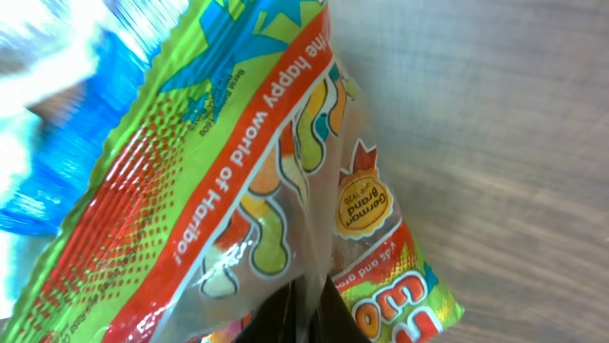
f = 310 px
### Between point (443,276) and point (460,51), what's closest to the camera? Tell me briefly.
Looks like point (460,51).

### quick check: point (263,184) or point (384,66) closer to cam? Tell me briefly.
Point (263,184), it seems.

### How far from the camera would you say point (509,238) is? I need it in mm. A rough figure will do. Tell me briefly.
171 millimetres, roughly.

### how far away is point (392,18) from the camera in this shot
I need it in mm. A rough figure will do. Tell me briefly.
Around 149 millimetres.

### Can you measure point (263,184) to point (588,64)? I need it in mm. A rough figure will do. Answer in a sentence.
My estimate is 161 millimetres.

